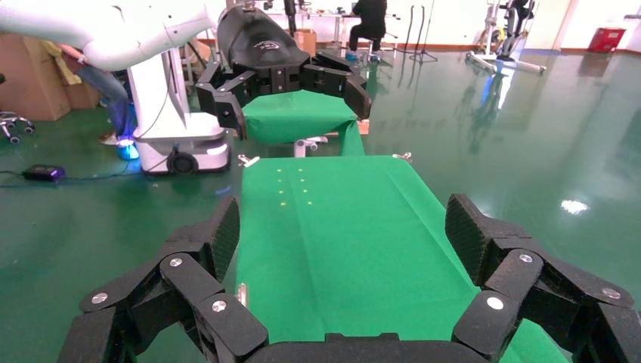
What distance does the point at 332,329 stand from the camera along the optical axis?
59.4cm

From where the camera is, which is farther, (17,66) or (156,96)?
(17,66)

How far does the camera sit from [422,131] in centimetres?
265.0

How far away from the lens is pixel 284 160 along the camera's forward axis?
1.116 metres

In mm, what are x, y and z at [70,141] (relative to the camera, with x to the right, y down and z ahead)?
(-1789, -308, 2318)

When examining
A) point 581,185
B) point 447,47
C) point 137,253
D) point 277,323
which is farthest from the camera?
point 447,47

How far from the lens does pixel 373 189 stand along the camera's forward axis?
0.976 meters

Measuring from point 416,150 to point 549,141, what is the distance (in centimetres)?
106.9

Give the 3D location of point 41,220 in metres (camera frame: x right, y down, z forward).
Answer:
(-1.377, 0.173, 1.601)

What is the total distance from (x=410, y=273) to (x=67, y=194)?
1.912 m

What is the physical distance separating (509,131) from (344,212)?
7.625ft

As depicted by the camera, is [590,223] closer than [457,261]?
No

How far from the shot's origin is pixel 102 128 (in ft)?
8.238

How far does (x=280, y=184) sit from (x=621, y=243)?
5.477 ft

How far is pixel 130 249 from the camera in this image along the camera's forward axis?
4.709ft

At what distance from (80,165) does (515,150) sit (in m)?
2.923

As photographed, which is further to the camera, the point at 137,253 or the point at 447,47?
the point at 447,47

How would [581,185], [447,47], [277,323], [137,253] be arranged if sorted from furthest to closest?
[447,47], [581,185], [137,253], [277,323]

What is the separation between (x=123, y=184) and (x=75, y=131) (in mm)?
1035

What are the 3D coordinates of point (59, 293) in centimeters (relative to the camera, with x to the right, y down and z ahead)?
(-100.5, 41.1, 124.5)

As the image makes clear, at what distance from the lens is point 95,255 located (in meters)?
1.410

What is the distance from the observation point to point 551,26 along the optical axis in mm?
5038

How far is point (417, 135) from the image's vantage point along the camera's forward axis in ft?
8.466
